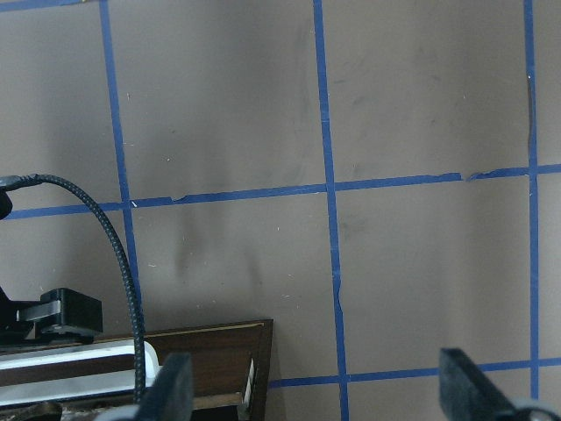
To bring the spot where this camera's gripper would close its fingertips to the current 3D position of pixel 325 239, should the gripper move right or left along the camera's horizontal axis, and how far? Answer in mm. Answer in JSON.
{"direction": "right", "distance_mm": 41}

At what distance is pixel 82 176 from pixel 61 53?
0.142 meters

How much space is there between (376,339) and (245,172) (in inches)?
10.26

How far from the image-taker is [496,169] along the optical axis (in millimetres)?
479

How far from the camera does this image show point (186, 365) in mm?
138

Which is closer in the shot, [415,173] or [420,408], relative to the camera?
[415,173]

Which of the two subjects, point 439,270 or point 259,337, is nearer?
point 259,337

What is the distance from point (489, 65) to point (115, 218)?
47.3cm

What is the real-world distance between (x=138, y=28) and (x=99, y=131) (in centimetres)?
12.6

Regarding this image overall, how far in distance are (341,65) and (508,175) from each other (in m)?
0.236

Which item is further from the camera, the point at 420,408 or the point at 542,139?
the point at 420,408

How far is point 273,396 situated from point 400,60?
1.421 feet

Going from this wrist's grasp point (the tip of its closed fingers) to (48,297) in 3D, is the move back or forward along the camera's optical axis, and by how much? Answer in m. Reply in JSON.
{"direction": "forward", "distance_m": 0.146}

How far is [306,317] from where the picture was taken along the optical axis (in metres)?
0.500

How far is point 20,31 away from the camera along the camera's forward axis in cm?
46.5

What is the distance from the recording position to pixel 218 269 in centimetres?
49.5

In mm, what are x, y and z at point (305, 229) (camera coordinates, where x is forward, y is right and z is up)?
(488, 29, -21)

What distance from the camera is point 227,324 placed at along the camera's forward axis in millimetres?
500

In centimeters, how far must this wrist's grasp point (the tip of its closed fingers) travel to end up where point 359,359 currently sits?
37.7

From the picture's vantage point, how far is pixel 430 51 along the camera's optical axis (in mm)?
465

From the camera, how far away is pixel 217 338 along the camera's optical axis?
18.39 inches

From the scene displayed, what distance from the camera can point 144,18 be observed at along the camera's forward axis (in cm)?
46.3

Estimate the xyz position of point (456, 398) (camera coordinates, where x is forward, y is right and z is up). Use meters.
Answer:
(0.131, 0.056, -0.060)

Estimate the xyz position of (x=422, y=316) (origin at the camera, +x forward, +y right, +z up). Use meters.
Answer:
(0.499, 0.172, -0.128)

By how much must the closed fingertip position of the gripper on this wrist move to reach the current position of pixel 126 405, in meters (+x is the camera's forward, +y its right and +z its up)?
(0.157, -0.133, -0.093)
